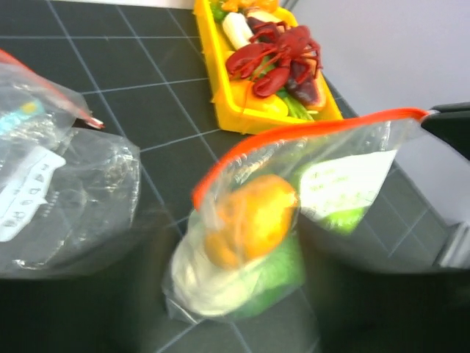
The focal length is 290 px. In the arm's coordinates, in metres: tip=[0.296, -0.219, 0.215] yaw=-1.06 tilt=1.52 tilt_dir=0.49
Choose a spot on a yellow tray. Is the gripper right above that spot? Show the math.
Yellow tray: at (253, 121)
Going straight down, the gripper lands at: (147, 301)
Error right in the picture ~ 0.105 m
Error up in the picture ~ 0.261 m
Picture right, in the arm's axes = (cos(yaw), sin(yaw)) = (cos(-1.06), sin(-1.06)) = (0.489, -0.872)
Picture up, in the arm's axes = (-sin(yaw), cos(yaw)) = (0.872, 0.489)
Move = error right * picture right + error up * picture up = 0.105 * (0.489, -0.872) + 0.261 * (0.872, 0.489) = (0.279, 0.036) m
Target = tip + move = (0.296, -0.219) + (0.279, 0.036) = (0.575, -0.183) m
Length of the move = sqrt(0.279**2 + 0.036**2) = 0.281 m
Lined up (within 0.02 m)? 0.281 >= 0.02, so no
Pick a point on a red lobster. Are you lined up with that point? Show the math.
Red lobster: at (291, 45)
Going straight down, the gripper lands at: (147, 301)
Error right in the picture ~ 0.150 m
Error up in the picture ~ 0.409 m
Picture right, in the arm's axes = (cos(yaw), sin(yaw)) = (cos(-1.06), sin(-1.06)) = (0.489, -0.872)
Picture up, in the arm's axes = (-sin(yaw), cos(yaw)) = (0.872, 0.489)
Move = error right * picture right + error up * picture up = 0.150 * (0.489, -0.872) + 0.409 * (0.872, 0.489) = (0.430, 0.069) m
Target = tip + move = (0.296, -0.219) + (0.430, 0.069) = (0.726, -0.150) m
Length of the move = sqrt(0.430**2 + 0.069**2) = 0.436 m
Lined up (within 0.02 m)? 0.436 >= 0.02, so no
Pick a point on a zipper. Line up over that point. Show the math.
Zipper: at (413, 114)
Going straight down, the gripper lands at: (147, 301)
Error right in the picture ~ 0.166 m
Error up in the picture ~ 0.124 m
Picture right, in the arm's axes = (cos(yaw), sin(yaw)) = (cos(-1.06), sin(-1.06)) = (0.489, -0.872)
Picture up, in the arm's axes = (-sin(yaw), cos(yaw)) = (0.872, 0.489)
Move = error right * picture right + error up * picture up = 0.166 * (0.489, -0.872) + 0.124 * (0.872, 0.489) = (0.189, -0.084) m
Target = tip + move = (0.296, -0.219) + (0.189, -0.084) = (0.485, -0.303) m
Length of the move = sqrt(0.189**2 + (-0.084)**2) = 0.207 m
Lined up before moving (within 0.02 m)? 0.207 >= 0.02, so no
